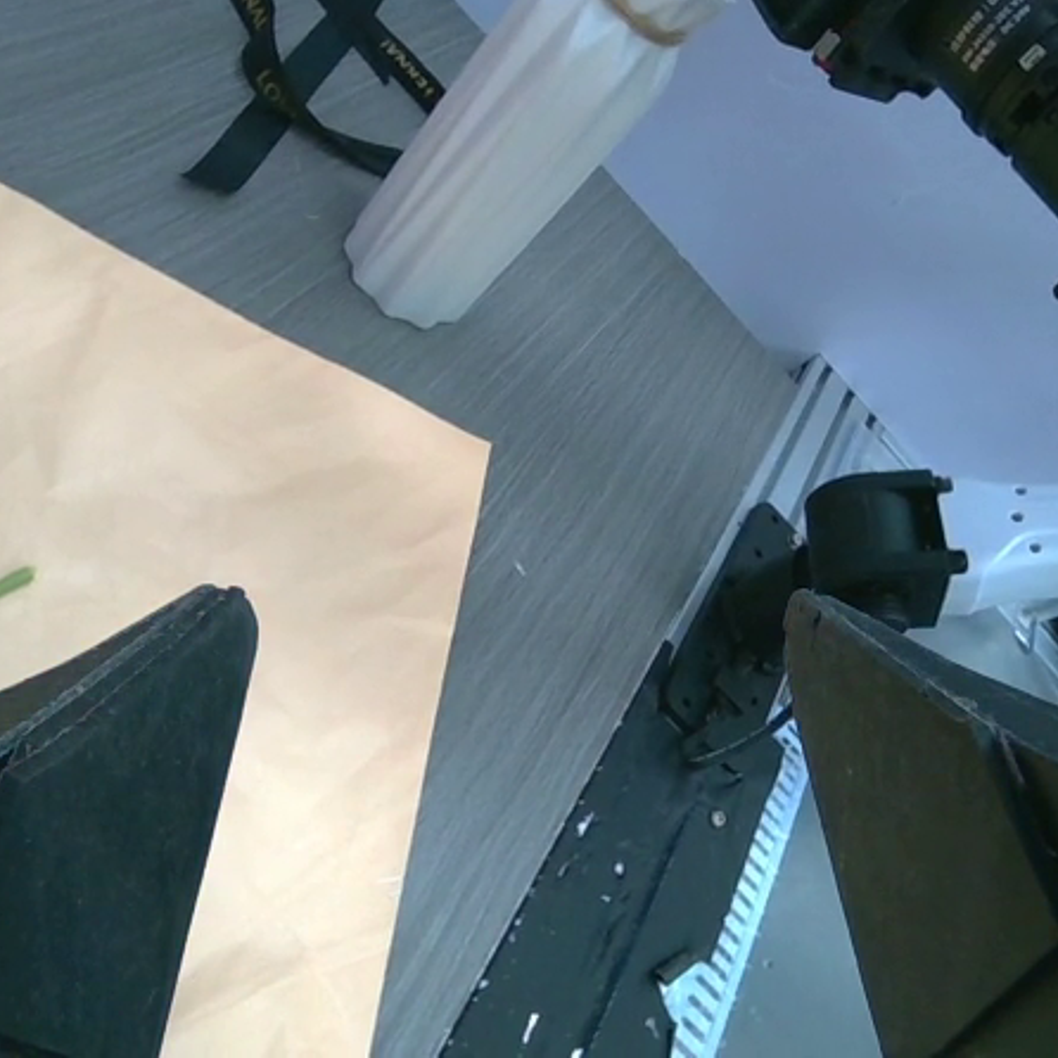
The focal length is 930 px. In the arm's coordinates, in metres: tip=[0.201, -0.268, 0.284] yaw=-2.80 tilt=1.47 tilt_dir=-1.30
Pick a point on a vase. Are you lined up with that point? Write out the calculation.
Vase: at (580, 55)
Where the gripper would land if it went straight down: (119, 874)
Error right in the image ≈ 0.073 m
Error up in the image ≈ 0.305 m
Image right, in the arm's axes = (cos(yaw), sin(yaw)) = (cos(-2.80), sin(-2.80)) = (-0.942, -0.335)
Image up, in the arm's axes = (-sin(yaw), cos(yaw)) = (0.335, -0.942)
Move = error right × image right + error up × image up = 0.073 × (-0.942, -0.335) + 0.305 × (0.335, -0.942) = (0.033, -0.312) m
Goal = tip + move = (0.201, -0.268) + (0.033, -0.312) = (0.234, -0.580) m
Length of the move = √(0.033² + (-0.312)²) = 0.314 m
Lined up (within 0.02 m)? 0.314 ≥ 0.02, so no
